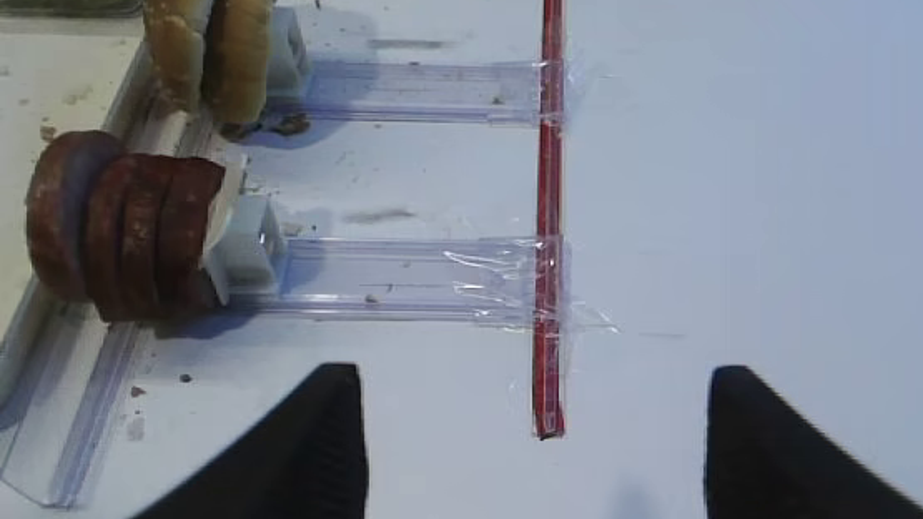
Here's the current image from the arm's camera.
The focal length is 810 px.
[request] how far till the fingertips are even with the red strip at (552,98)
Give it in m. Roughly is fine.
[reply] 0.29 m
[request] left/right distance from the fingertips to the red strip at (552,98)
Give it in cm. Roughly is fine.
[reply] 1 cm to the right
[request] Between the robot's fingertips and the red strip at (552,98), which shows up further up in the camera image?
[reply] the red strip at (552,98)
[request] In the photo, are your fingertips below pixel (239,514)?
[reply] no
